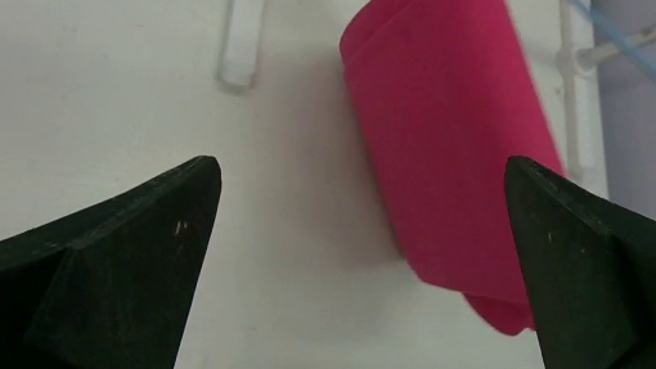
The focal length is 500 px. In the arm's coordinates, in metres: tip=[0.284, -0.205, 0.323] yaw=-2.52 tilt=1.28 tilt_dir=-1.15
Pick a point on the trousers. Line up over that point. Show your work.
Trousers: at (449, 118)
Spot straight below the gripper: (153, 242)
Error right in the picture ≈ 0.149 m
Error up in the picture ≈ 0.077 m
Picture right, in the arm's axes = (cos(yaw), sin(yaw)) = (cos(-2.52), sin(-2.52)) = (-0.813, -0.582)
Picture up, in the arm's axes = (-sin(yaw), cos(yaw)) = (0.582, -0.813)
Move = error right × picture right + error up × picture up = 0.149 × (-0.813, -0.582) + 0.077 × (0.582, -0.813) = (-0.076, -0.149) m
New position = tip + move = (0.284, -0.205) + (-0.076, -0.149) = (0.208, -0.354) m
Distance to move = √((-0.076)² + (-0.149)²) = 0.167 m
Lined up already (within 0.02 m)? 0.167 ≥ 0.02, so no
